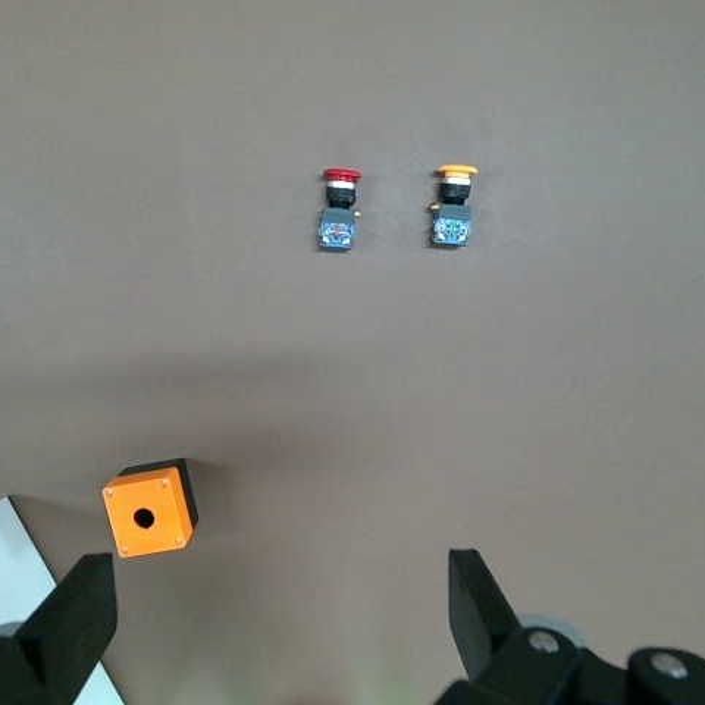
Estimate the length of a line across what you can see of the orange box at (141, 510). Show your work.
Actual span: about 8.6 cm
Edge pixels: (109, 517), (192, 500)
Span in pixels = sqrt((192 - 109)^2 + (517 - 500)^2) = 85 px
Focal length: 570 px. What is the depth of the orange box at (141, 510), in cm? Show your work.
Distance = focal length * actual span / span in pixels = 570 * 8.6 / 85 = 57.7 cm
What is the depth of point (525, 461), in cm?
62.6
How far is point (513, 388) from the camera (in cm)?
61.4
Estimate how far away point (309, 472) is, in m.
0.634
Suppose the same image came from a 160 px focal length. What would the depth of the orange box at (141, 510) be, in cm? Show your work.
Distance = focal length * actual span / span in pixels = 160 * 8.6 / 85 = 16.2 cm
